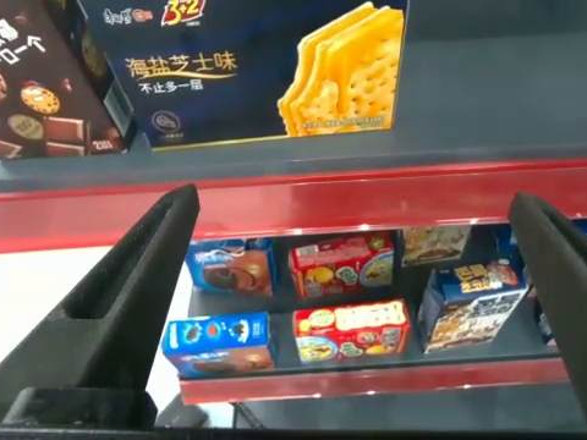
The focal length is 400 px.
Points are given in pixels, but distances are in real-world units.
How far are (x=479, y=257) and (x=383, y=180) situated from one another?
43.6 cm

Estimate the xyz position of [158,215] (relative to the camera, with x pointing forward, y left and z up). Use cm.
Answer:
(11.0, 3.6, 0.1)

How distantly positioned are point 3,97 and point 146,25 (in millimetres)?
93

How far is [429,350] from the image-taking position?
52.2cm

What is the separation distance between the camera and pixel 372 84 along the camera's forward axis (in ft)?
0.694

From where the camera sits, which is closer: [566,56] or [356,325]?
[566,56]

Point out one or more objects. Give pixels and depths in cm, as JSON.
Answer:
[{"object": "dark blue cracker box", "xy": [256, 73], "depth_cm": 20.5}, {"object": "brown cookie box", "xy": [21, 80], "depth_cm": 21.0}]

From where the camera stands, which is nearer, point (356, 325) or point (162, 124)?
point (162, 124)

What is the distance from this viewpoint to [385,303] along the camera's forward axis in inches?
19.60

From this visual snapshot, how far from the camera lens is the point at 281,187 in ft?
0.744

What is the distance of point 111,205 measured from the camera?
239mm

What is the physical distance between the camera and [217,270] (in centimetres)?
57.9

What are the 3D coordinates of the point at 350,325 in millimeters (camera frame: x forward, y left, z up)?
(483, -70, -128)

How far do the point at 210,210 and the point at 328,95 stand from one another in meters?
0.092

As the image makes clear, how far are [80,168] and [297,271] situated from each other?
1.132ft

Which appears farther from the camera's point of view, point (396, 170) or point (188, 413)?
point (188, 413)

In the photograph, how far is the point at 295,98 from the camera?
216 mm

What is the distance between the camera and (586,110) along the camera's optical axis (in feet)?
0.789
